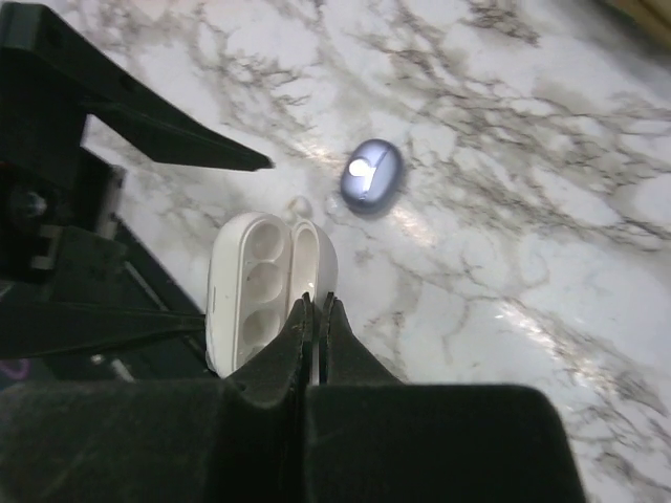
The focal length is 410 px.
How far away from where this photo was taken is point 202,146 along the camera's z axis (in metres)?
0.213

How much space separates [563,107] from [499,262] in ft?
0.461

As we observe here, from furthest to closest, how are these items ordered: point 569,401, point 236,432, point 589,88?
point 589,88, point 569,401, point 236,432

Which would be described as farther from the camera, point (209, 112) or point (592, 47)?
point (209, 112)

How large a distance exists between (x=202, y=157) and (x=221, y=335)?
120 millimetres

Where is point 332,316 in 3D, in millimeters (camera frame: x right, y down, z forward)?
(-2, 19, 122)

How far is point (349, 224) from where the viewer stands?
0.366 metres

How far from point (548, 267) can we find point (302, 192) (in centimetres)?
21.8

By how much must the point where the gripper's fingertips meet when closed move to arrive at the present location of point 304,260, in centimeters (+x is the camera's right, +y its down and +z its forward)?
(-0.6, -1.7, 0.3)

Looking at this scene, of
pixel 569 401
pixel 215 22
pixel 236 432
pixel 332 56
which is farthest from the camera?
pixel 215 22

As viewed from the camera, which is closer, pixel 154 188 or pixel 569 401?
pixel 569 401

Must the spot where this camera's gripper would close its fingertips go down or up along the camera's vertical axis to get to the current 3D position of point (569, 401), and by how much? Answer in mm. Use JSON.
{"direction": "down", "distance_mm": 93}

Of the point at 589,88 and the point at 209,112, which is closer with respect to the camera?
the point at 589,88

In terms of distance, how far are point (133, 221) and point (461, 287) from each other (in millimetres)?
325

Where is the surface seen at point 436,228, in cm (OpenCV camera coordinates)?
(8.3, -2.1, 34.9)

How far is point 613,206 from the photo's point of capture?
12.62 inches

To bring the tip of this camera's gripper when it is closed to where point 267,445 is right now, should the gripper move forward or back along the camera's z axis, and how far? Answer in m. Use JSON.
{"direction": "back", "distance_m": 0.099}

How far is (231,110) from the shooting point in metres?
0.409

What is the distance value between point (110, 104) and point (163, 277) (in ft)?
0.812

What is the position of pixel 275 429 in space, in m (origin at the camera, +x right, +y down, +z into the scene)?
(-0.007, 0.020, 0.047)

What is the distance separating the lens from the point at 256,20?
41.6 cm

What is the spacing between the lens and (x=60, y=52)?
6.33 inches

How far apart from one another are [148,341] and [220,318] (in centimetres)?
9.1

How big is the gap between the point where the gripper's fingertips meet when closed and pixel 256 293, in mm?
25

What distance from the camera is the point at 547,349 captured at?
12.49 inches

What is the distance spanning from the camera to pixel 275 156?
391 mm

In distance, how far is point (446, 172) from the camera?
1.159 feet
